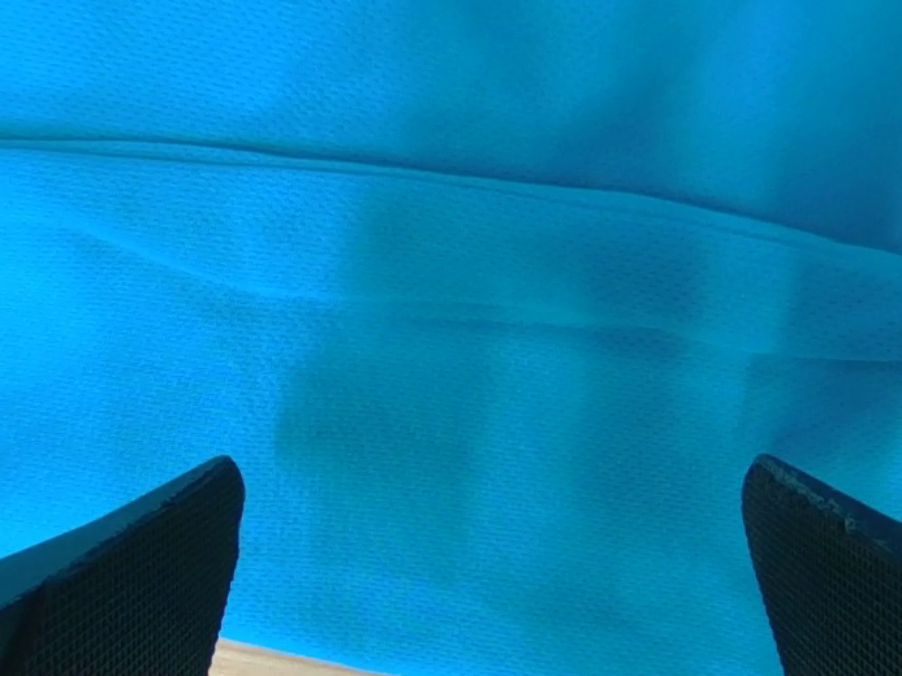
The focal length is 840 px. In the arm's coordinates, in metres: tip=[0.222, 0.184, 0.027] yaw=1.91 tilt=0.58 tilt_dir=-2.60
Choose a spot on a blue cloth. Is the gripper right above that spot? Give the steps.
Blue cloth: pixel (508, 212)
Where the gripper would land: (508, 438)
Offset right in the picture ~ 0.000 m
Offset up in the picture ~ 0.043 m
Picture right, in the arm's axes = (cos(yaw), sin(yaw)) = (cos(1.91), sin(1.91)) = (-0.333, 0.943)
Picture up, in the arm's axes = (-sin(yaw), cos(yaw)) = (-0.943, -0.333)
Move = offset right * picture right + offset up * picture up = 0.000 * (-0.333, 0.943) + 0.043 * (-0.943, -0.333) = (-0.041, -0.014) m
New position = tip + move = (0.222, 0.184) + (-0.041, -0.014) = (0.181, 0.170) m
Distance to move = sqrt((-0.041)**2 + (-0.014)**2) = 0.043 m
Lined up (within 0.02 m)? 0.043 >= 0.02, so no
